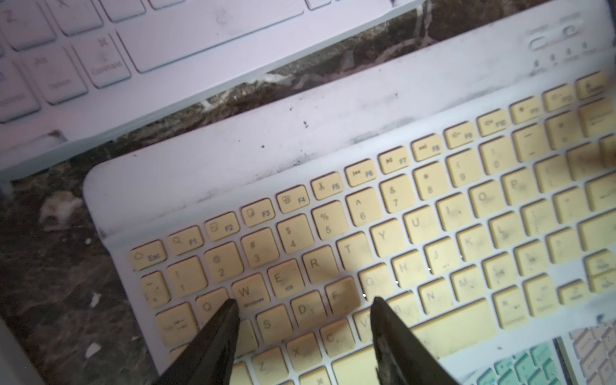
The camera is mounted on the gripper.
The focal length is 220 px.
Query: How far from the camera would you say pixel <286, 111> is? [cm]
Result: approximately 9.6 cm
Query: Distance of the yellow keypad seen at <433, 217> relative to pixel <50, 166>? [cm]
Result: approximately 16.8 cm
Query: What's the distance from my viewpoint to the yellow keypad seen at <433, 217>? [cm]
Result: approximately 10.0 cm
